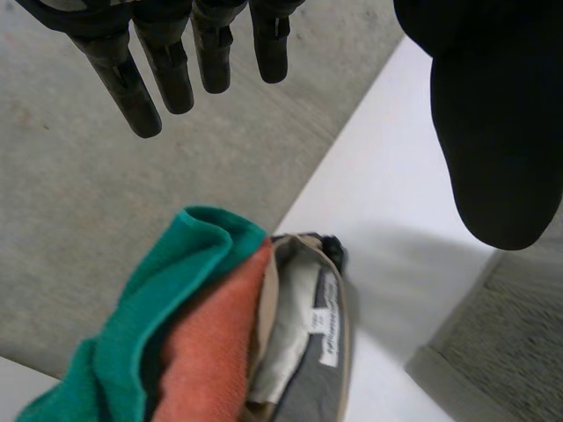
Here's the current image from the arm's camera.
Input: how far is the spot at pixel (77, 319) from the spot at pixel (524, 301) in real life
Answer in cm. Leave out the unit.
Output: 59.0
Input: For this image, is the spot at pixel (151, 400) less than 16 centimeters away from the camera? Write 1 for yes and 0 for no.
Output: 0
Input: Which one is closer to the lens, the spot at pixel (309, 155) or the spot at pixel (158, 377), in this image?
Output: spot at pixel (158, 377)
